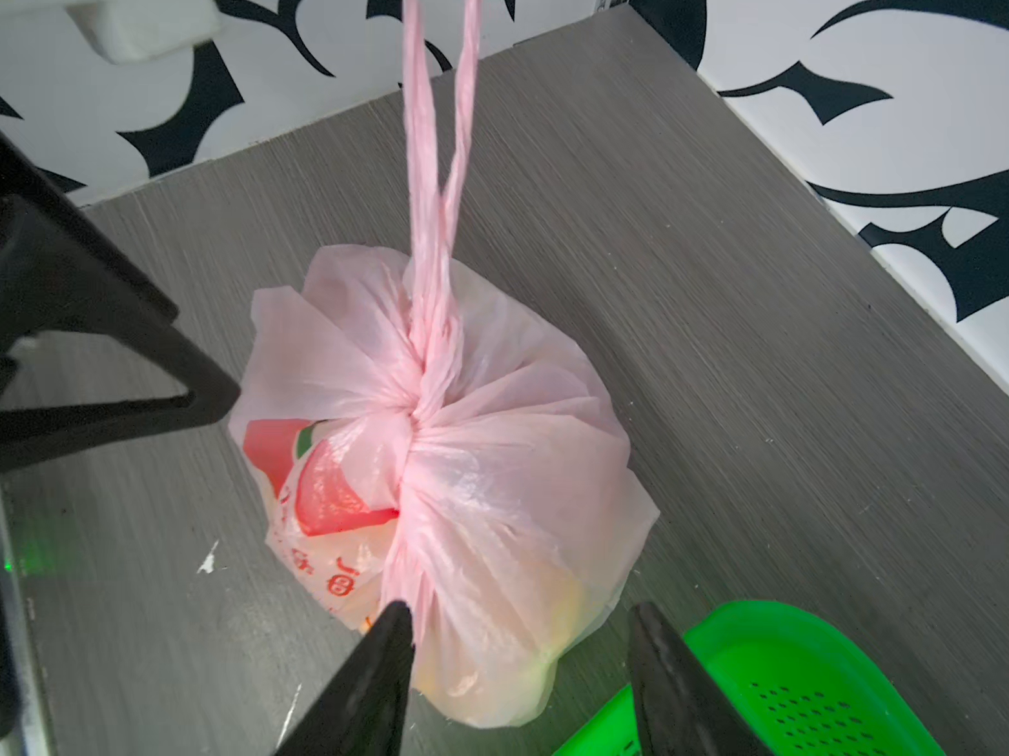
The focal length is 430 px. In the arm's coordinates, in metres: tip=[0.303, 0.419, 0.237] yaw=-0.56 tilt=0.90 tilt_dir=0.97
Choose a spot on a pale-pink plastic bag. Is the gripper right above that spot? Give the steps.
Pale-pink plastic bag: pixel (424, 426)
Going straight down, the gripper lands at: (507, 606)
Offset right in the picture ~ -0.035 m
Offset up in the picture ~ 0.064 m
Picture right, in the arm's axes = (cos(yaw), sin(yaw)) = (cos(-0.56), sin(-0.56)) = (0.847, -0.531)
Picture up, in the arm's axes = (-sin(yaw), cos(yaw)) = (0.531, 0.847)
Move = offset right * picture right + offset up * picture up = -0.035 * (0.847, -0.531) + 0.064 * (0.531, 0.847) = (0.004, 0.073) m
Goal = tip + move = (0.303, 0.419) + (0.004, 0.073) = (0.307, 0.492) m
Length of the move = sqrt(0.004**2 + 0.073**2) = 0.073 m
Lined up (within 0.02 m)? 0.073 >= 0.02, so no
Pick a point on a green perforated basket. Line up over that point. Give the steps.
Green perforated basket: pixel (820, 703)
Going straight down, the gripper lands at: (507, 606)
Offset right in the picture ~ 0.166 m
Offset up in the picture ~ -0.046 m
Picture right, in the arm's axes = (cos(yaw), sin(yaw)) = (cos(-0.56), sin(-0.56)) = (0.847, -0.531)
Picture up, in the arm's axes = (-sin(yaw), cos(yaw)) = (0.531, 0.847)
Move = offset right * picture right + offset up * picture up = 0.166 * (0.847, -0.531) + (-0.046) * (0.531, 0.847) = (0.116, -0.127) m
Goal = tip + move = (0.303, 0.419) + (0.116, -0.127) = (0.419, 0.292) m
Length of the move = sqrt(0.116**2 + (-0.127)**2) = 0.172 m
Already lined up (within 0.02 m)? 0.172 >= 0.02, so no
